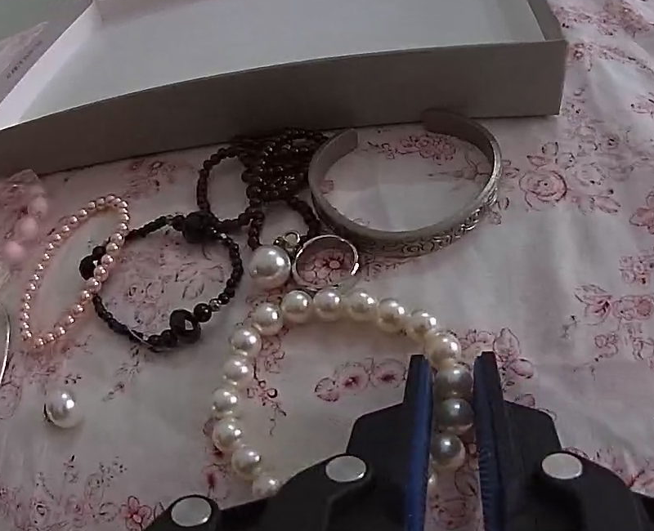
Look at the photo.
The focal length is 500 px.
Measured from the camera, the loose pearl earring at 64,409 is 14 centimetres away.
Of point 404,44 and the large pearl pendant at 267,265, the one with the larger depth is point 404,44.
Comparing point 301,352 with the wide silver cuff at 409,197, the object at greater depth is the wide silver cuff at 409,197.
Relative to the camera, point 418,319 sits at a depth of 13 centimetres.
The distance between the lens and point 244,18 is 29 centimetres.
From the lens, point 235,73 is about 18 centimetres away.
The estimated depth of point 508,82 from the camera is 17 centimetres.
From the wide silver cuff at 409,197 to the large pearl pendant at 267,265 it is 5 centimetres.
